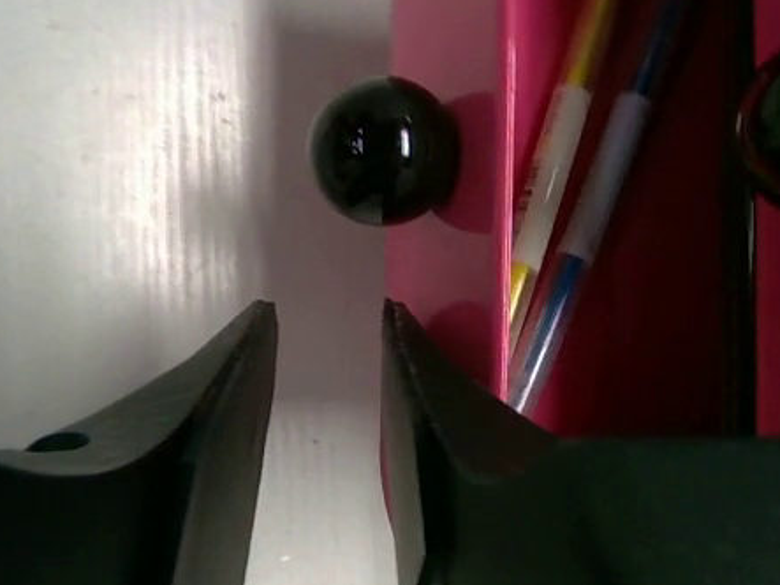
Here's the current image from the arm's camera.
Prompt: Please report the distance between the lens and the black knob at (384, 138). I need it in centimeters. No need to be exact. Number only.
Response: 13

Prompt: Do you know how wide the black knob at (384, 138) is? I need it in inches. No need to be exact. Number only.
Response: 1

